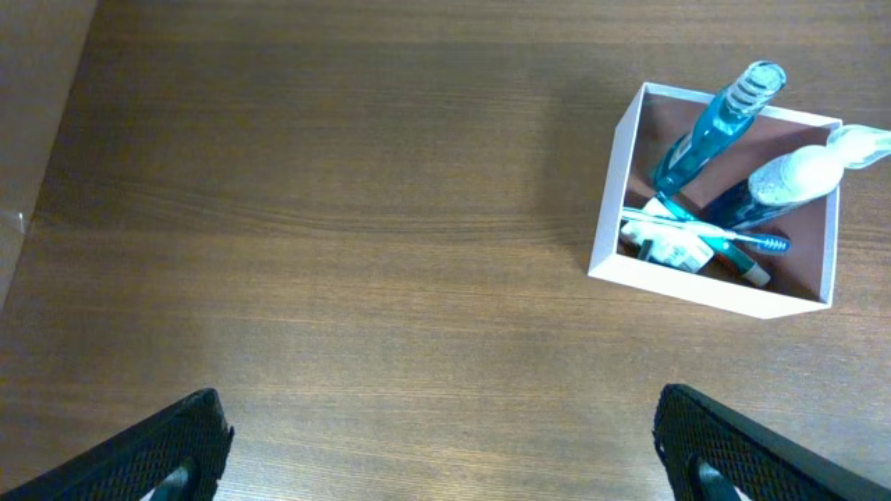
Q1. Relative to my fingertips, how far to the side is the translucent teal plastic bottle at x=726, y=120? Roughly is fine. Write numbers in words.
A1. two hundred forty-six millimetres to the right

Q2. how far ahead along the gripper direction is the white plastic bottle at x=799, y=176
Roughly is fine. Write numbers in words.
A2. three hundred nine millimetres

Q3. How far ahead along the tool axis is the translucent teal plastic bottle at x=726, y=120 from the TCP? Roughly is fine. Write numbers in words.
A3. three hundred thirty-eight millimetres

